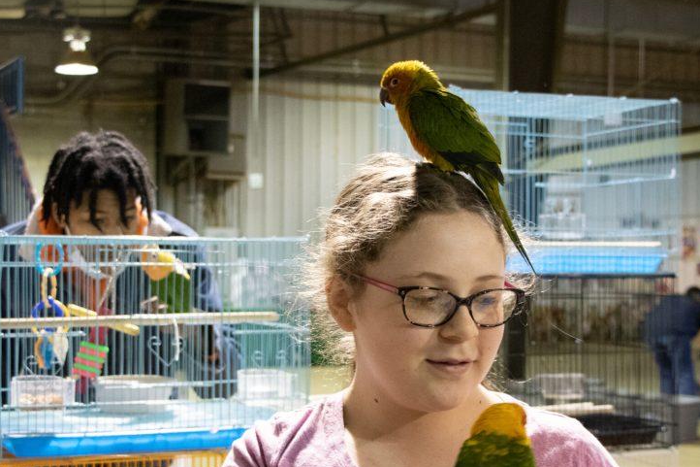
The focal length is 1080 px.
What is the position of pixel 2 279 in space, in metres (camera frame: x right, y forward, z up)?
(-0.78, 2.42, -0.10)

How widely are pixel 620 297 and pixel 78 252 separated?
2397mm

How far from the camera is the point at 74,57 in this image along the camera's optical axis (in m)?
4.79

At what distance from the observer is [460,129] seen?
1.07 m

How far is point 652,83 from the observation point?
5389 mm

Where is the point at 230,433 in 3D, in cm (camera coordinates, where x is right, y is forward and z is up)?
(-27, 239, -45)

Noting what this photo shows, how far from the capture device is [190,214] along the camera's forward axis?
5.08m

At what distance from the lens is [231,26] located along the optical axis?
17.1 feet

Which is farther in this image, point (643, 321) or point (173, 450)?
point (643, 321)

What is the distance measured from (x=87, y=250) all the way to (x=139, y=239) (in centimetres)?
21

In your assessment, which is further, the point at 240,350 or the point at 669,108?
the point at 669,108

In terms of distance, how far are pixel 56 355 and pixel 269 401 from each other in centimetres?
50

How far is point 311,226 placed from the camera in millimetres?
1286

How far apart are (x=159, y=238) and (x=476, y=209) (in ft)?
5.12

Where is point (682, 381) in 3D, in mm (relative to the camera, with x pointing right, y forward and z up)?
(1903, 6117, -844)

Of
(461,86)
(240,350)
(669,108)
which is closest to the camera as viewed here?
(240,350)

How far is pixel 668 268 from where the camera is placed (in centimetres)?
467

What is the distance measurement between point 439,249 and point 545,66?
480 centimetres

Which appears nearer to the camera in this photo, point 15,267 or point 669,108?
point 15,267

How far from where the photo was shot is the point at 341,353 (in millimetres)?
1195

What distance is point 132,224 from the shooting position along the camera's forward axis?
8.59 feet

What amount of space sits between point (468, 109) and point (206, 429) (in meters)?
1.48

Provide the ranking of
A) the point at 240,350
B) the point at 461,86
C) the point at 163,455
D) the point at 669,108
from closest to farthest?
the point at 163,455, the point at 240,350, the point at 669,108, the point at 461,86
